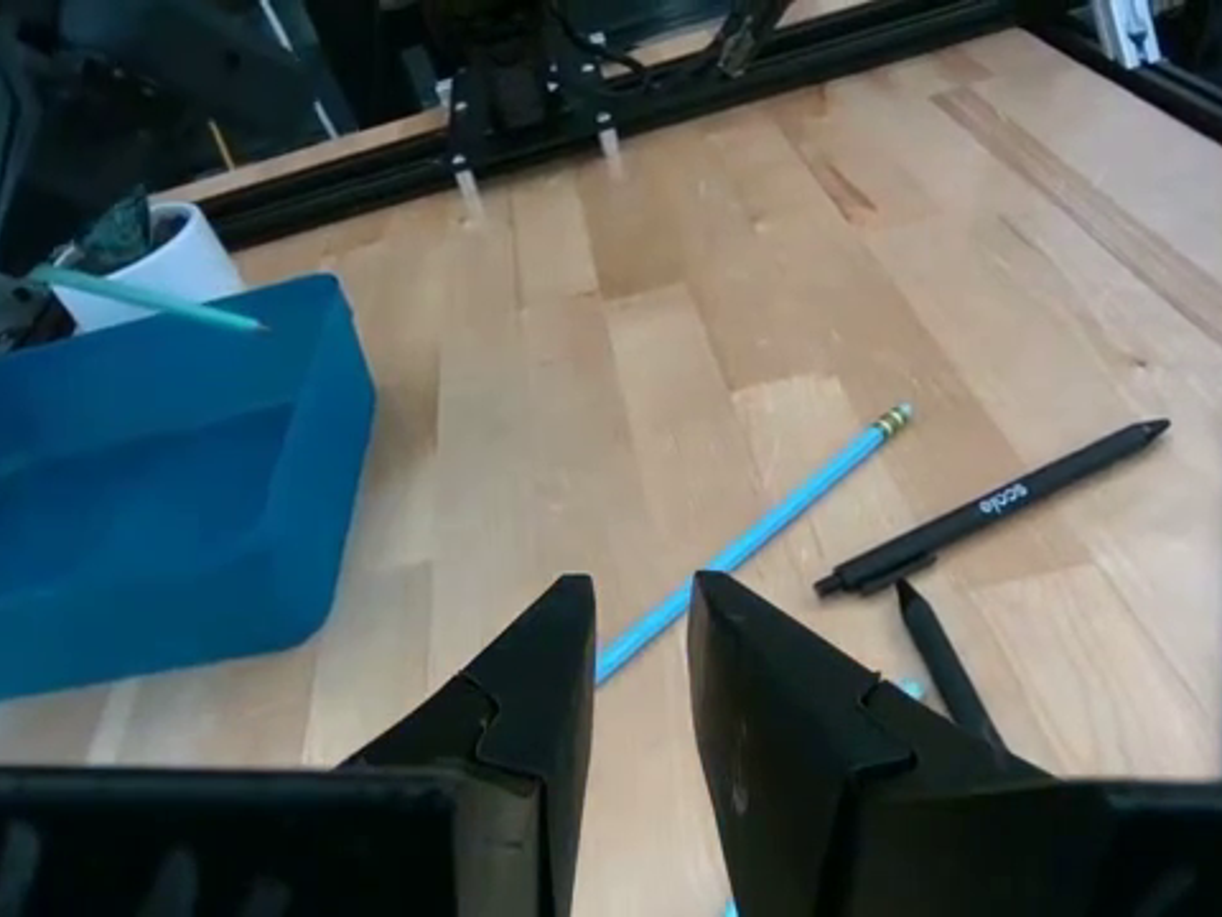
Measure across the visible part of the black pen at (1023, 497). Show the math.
Physical size: about 14.1 cm
Opposite edges: (821, 595), (1165, 429)
Apparent size = sqrt((1165 - 821)^2 + (595 - 429)^2) = 382 px
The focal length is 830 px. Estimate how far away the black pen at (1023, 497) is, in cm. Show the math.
Depth = focal length * physical size / apparent size = 830 * 14.1 / 382 = 30.6 cm
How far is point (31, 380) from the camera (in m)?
0.448
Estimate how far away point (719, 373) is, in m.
0.390
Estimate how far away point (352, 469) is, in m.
0.386
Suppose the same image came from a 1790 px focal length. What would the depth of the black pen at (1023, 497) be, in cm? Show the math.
Depth = focal length * physical size / apparent size = 1790 * 14.1 / 382 = 66.1 cm
